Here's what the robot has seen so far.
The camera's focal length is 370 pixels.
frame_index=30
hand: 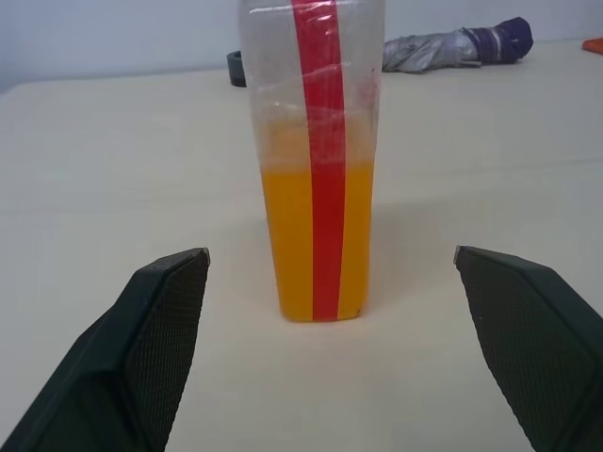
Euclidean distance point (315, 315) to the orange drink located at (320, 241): 4.1 cm
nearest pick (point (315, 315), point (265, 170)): point (265, 170)
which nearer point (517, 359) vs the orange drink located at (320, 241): point (517, 359)
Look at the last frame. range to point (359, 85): 12.8 cm
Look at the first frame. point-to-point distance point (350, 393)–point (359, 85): 11.7 cm
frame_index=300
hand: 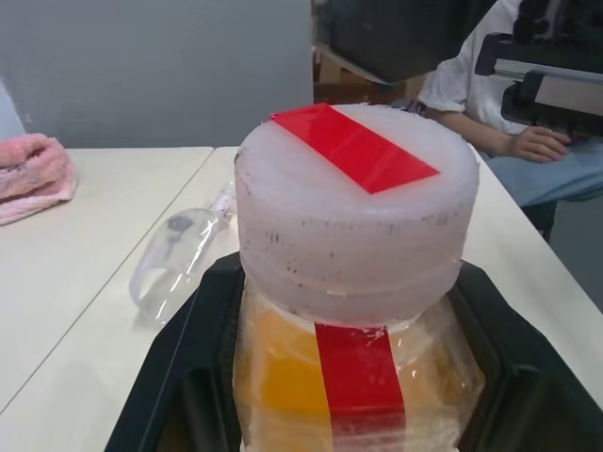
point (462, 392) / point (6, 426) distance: 26.9 cm
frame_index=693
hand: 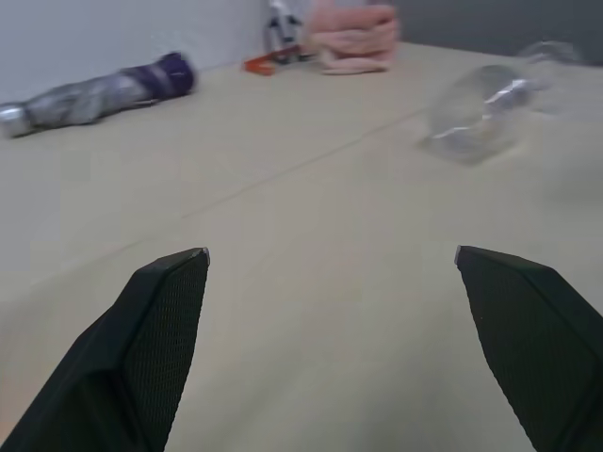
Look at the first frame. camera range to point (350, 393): 14.8 cm
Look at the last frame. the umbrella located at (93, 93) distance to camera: 43.4 cm
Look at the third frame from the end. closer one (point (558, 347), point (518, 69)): point (558, 347)
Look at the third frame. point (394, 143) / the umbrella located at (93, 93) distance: 35.3 cm
